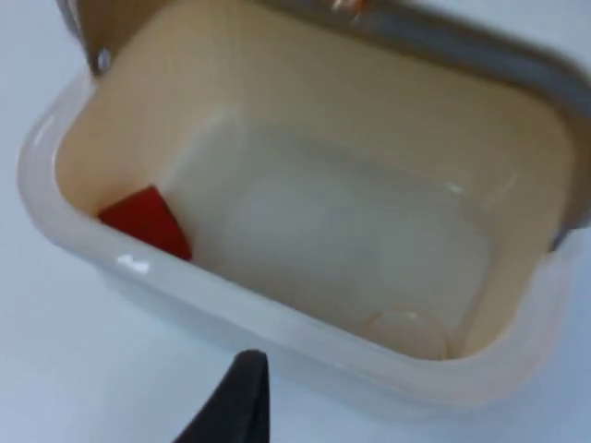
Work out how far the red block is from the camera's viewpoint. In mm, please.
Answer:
455
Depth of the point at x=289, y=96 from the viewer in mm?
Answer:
512
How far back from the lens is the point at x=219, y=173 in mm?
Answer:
521
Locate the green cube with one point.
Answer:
no green cube visible
